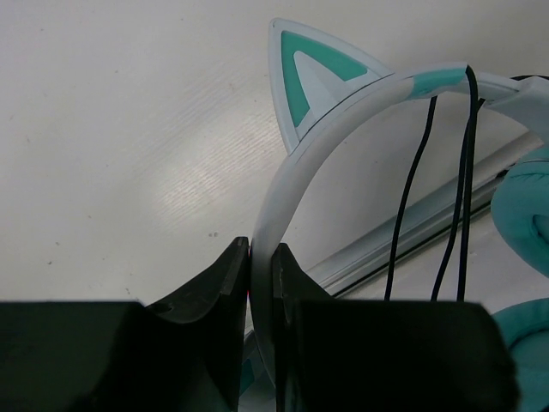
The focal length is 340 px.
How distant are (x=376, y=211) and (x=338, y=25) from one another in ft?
0.55

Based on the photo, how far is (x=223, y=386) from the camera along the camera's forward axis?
80 mm

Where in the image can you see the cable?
(405, 196)

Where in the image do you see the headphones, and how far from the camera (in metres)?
(343,103), 0.129 metres

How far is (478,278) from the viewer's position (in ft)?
1.03

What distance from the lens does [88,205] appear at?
0.34 m

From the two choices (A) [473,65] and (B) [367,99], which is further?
(A) [473,65]

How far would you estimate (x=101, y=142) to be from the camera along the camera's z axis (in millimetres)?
330

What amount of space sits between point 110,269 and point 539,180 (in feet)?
1.21

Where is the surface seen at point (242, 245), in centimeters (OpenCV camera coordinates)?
(-1.3, 1.5, 13.7)

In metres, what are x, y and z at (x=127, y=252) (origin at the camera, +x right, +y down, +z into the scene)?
(-0.154, 0.046, 0.352)

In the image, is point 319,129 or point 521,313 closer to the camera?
point 319,129

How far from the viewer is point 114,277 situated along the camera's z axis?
0.36 meters

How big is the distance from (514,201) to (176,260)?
0.958 ft

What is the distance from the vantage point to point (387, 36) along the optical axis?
0.28 metres

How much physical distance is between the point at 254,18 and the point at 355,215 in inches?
7.80

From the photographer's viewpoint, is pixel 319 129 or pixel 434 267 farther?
pixel 434 267

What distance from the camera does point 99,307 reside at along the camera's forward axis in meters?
0.04

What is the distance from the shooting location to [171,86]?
312mm
